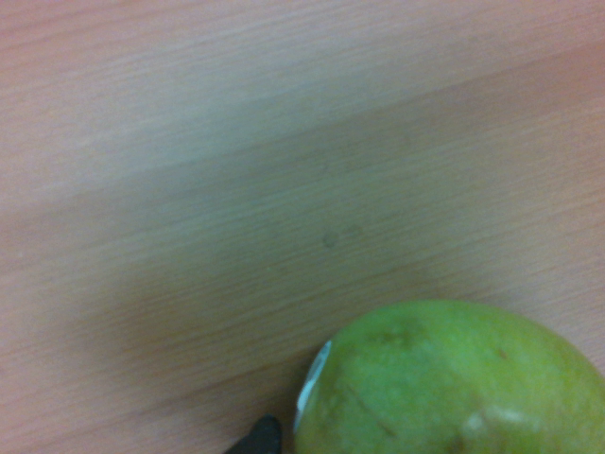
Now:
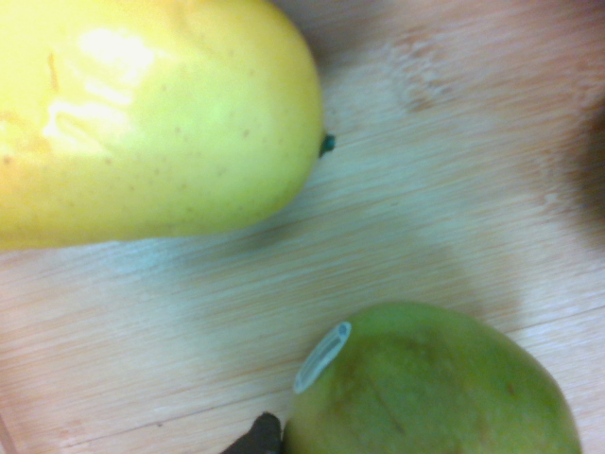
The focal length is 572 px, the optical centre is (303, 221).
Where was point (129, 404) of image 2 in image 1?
out of view
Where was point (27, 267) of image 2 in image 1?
out of view
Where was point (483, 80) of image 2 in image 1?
out of view
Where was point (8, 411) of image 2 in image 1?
out of view
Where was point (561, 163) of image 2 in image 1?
out of view
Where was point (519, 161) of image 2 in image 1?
out of view
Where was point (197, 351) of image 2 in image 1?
out of view
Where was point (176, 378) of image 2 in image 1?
out of view
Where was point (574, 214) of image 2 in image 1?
out of view
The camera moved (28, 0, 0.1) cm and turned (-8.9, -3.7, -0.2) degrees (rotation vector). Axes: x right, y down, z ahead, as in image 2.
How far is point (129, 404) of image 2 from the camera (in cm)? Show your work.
In image 1: out of view, so can't triangulate
Estimated depth: about 15.4 cm
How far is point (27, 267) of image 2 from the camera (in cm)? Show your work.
In image 1: out of view, so can't triangulate
Estimated depth: about 14.4 cm
